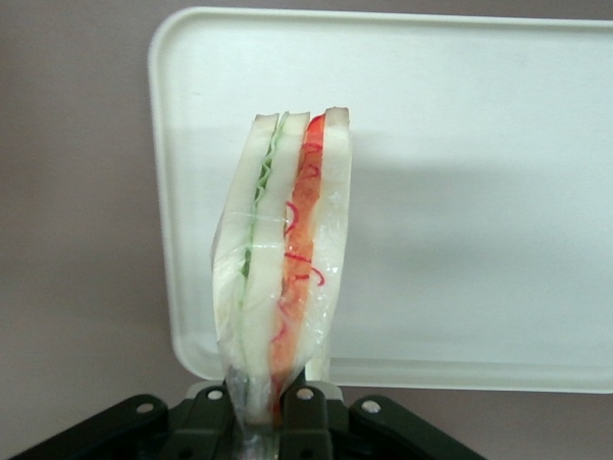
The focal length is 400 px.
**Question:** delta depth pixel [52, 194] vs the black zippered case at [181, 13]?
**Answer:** Can't see any black zippered case.

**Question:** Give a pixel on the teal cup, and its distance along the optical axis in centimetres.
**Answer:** No teal cup visible.

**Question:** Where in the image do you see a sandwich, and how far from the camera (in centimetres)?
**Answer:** [284, 257], 14.0 cm

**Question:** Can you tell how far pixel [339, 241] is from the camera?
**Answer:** 14.6 cm.

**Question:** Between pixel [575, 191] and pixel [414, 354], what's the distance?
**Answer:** 16.8 cm.

